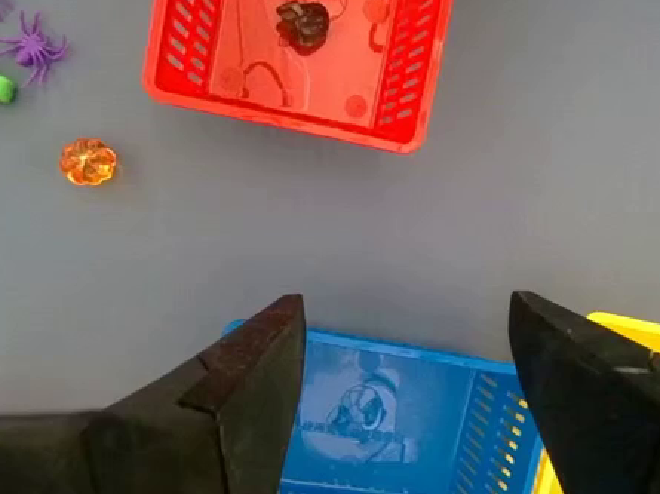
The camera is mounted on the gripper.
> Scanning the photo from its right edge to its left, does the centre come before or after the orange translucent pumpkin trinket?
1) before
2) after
1
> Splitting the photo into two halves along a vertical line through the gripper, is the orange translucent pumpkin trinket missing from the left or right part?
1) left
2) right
2
